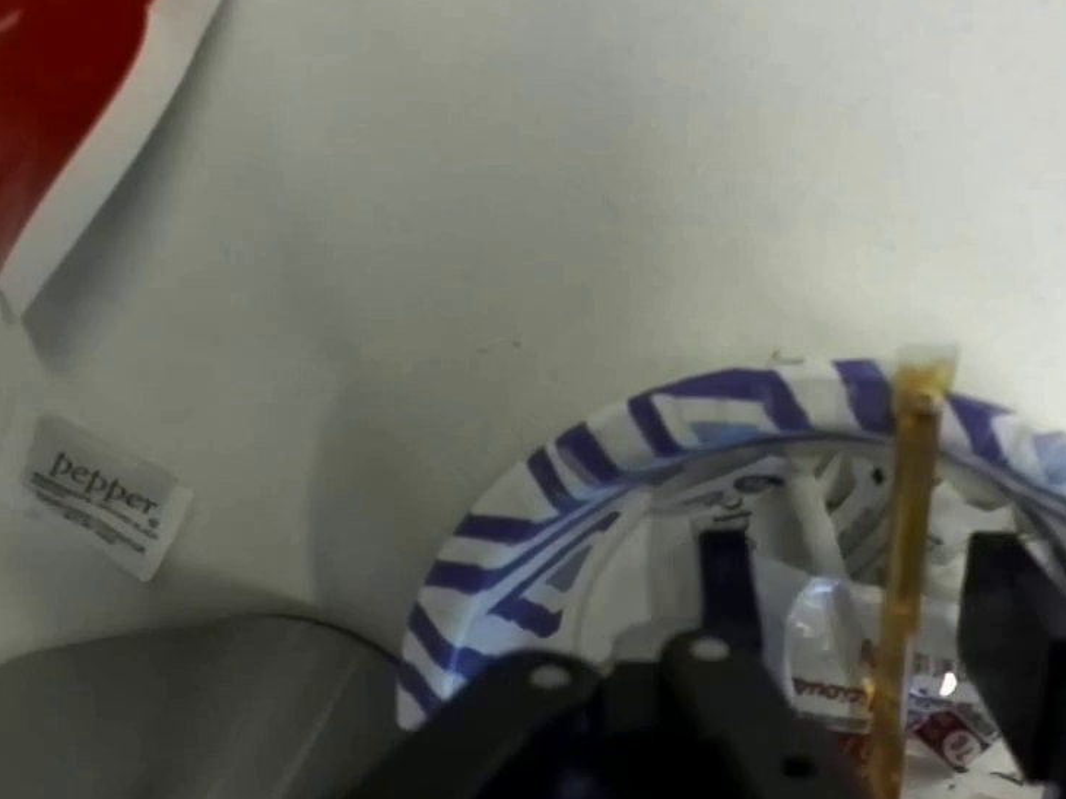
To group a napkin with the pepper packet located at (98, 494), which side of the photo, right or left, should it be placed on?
left
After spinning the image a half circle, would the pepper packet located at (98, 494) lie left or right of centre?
right
